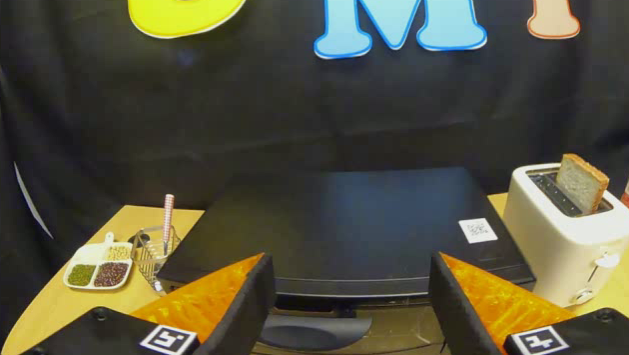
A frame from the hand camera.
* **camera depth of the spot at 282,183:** 42.1 cm.
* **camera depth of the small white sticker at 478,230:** 27.3 cm.
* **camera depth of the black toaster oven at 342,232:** 30.7 cm.
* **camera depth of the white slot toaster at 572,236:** 26.6 cm.
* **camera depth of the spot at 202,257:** 28.0 cm.
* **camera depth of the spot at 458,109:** 60.0 cm.
